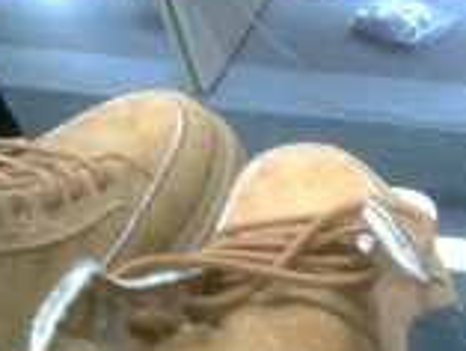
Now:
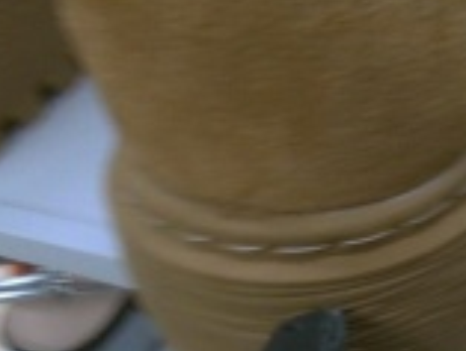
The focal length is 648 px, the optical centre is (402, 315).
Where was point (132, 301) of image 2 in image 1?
out of view
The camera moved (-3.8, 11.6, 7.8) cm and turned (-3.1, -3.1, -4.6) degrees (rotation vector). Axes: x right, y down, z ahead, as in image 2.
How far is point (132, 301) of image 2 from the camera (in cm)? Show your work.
Same point in image 1: out of view, so can't triangulate
Depth by eye ≈ 30.7 cm
